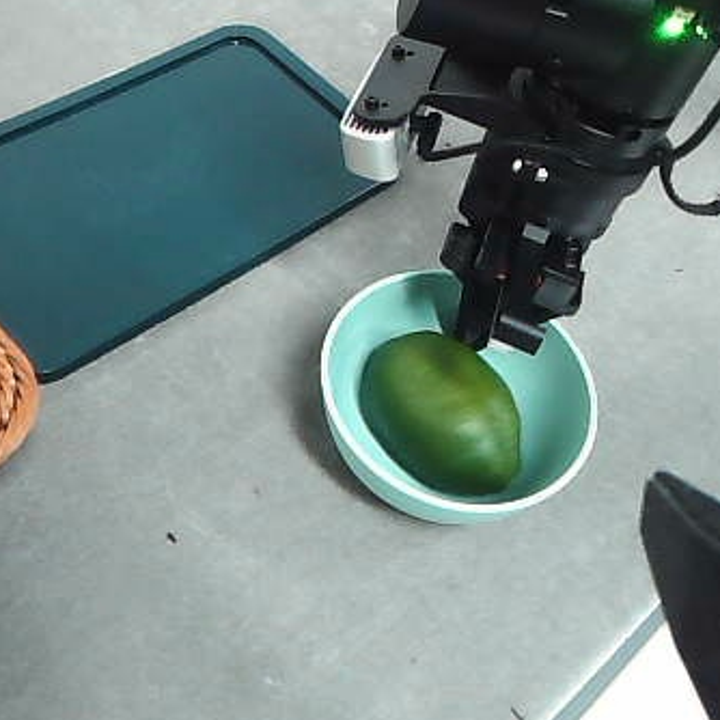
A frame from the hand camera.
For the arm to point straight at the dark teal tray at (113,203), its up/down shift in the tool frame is 0.081 metres down.
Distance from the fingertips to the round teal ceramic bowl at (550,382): 0.352 metres.
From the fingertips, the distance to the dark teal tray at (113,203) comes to 0.425 metres.
